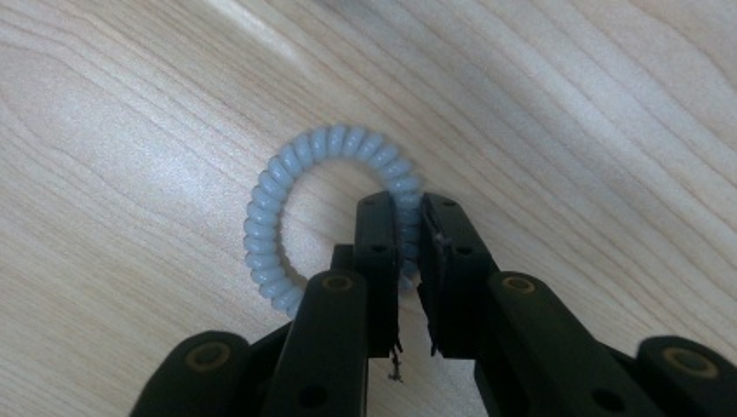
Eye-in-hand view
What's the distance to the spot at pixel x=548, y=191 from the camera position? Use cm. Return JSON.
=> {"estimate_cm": 11.1}
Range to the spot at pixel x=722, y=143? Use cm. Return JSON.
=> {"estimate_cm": 10.9}
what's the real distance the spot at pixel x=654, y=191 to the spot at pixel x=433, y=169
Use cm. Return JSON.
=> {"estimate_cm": 6.6}
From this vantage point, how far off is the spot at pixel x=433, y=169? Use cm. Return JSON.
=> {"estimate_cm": 10.9}
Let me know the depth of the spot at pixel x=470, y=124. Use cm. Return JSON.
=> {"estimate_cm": 10.7}
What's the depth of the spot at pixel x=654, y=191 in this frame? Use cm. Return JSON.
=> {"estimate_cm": 11.1}
